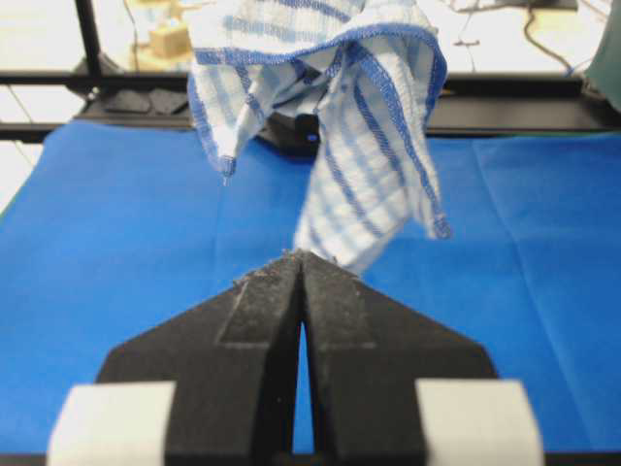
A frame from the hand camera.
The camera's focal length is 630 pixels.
Distance of the surface at (504, 21) from the lens? Use a full sentence.
Answer:
The estimated depth of the surface at (504, 21) from the camera is 1.170 meters.
In terms of distance to the camera, which is greater: the surface at (178, 304) or the surface at (495, 208)? Use a full sentence.
Answer:
Of the surface at (178, 304) and the surface at (495, 208), the one with the larger depth is the surface at (495, 208).
The surface at (529, 328) is how far from the camera? Use a full sentence.
Answer:
Along the camera's viewing axis, the surface at (529, 328) is 0.516 meters out.
From the camera, how far is the surface at (219, 234)? Use a full sentence.
Answer:
Looking through the camera, the surface at (219, 234) is about 0.632 meters away.
Quick one: depth of the surface at (111, 154)? Use a full sentence.
Answer:
The camera depth at the surface at (111, 154) is 0.774 meters.
Tell me the distance from the viewpoint to the surface at (206, 243). Use a full sentence.
Answer:
From the viewpoint of this photo, the surface at (206, 243) is 0.622 meters away.
need distance the surface at (206, 243) to the surface at (529, 328)
Use a full sentence.
Answer:
The Euclidean distance from the surface at (206, 243) to the surface at (529, 328) measures 0.308 meters.
